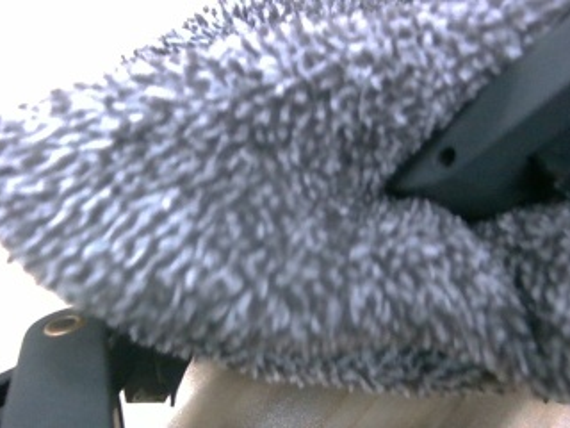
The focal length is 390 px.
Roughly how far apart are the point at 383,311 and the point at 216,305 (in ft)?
0.066

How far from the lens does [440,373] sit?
0.059 m

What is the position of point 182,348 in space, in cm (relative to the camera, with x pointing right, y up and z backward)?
(-1.3, -1.7, -4.8)

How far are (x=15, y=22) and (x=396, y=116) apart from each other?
192mm

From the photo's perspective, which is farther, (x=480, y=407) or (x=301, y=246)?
(x=480, y=407)

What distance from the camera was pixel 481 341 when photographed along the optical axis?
48 millimetres

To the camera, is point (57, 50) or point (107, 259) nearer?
point (107, 259)

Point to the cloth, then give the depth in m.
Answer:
[268,222], 0.046 m

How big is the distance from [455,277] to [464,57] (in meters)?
0.027

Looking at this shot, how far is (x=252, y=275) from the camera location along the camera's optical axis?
0.148 ft

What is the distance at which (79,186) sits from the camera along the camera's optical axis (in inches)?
1.65

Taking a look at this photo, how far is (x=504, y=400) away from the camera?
0.279 feet

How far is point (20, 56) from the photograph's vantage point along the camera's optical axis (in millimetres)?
160

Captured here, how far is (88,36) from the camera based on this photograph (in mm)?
166

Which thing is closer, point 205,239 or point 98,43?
point 205,239

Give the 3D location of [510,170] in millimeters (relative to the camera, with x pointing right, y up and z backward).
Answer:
(29, 6, -47)

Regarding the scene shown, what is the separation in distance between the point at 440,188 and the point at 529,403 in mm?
68

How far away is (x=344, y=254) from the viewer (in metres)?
0.048
